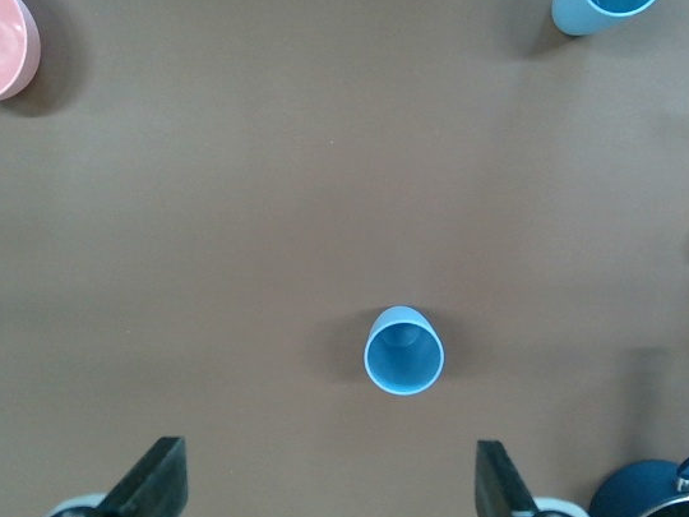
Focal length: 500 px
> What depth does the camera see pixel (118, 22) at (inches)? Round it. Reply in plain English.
Pixel (118, 22) lies at roughly 22 inches from the camera.
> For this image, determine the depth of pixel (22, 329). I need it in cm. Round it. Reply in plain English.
Pixel (22, 329) is at a depth of 62 centimetres.
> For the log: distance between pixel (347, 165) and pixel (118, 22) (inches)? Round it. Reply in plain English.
The estimated distance from pixel (118, 22) to pixel (347, 165) is 12 inches.
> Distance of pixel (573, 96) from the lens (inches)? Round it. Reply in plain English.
The z-distance from the camera to pixel (573, 96) is 21 inches.
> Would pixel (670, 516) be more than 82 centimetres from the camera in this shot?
no
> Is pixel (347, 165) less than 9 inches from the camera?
no
